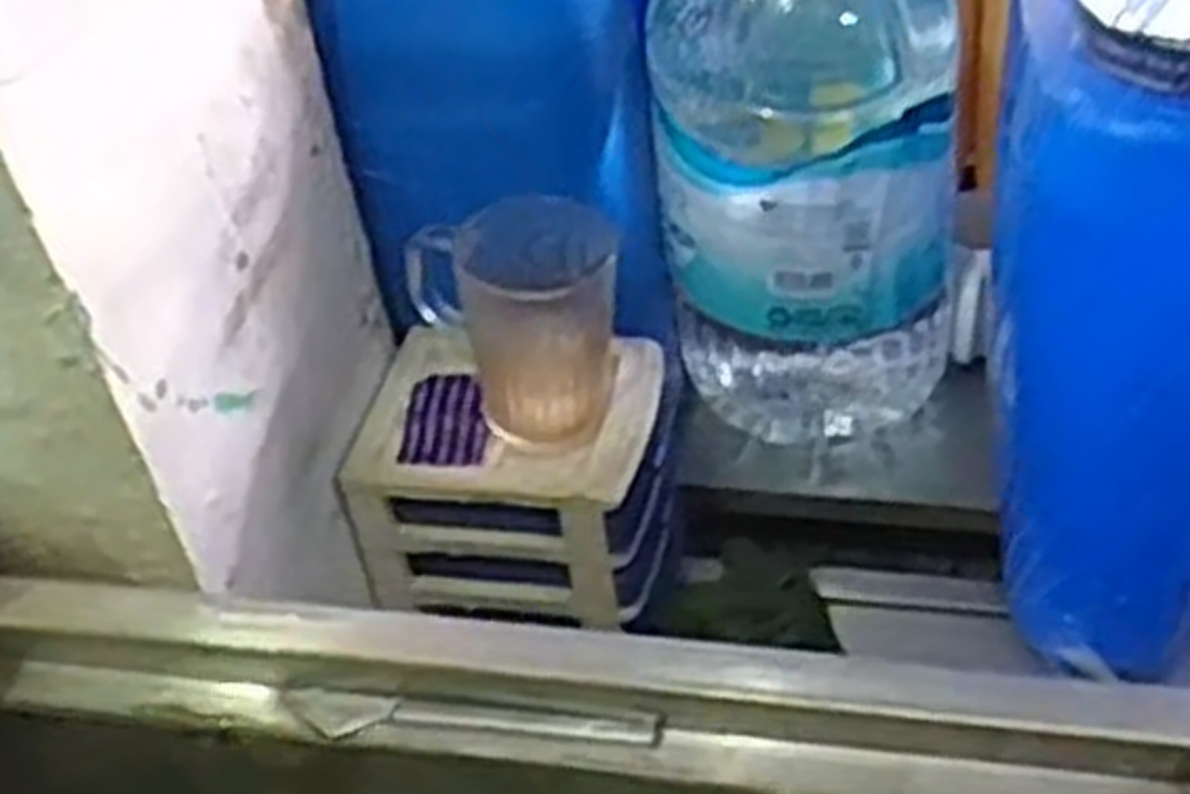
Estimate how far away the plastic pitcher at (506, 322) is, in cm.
87.3
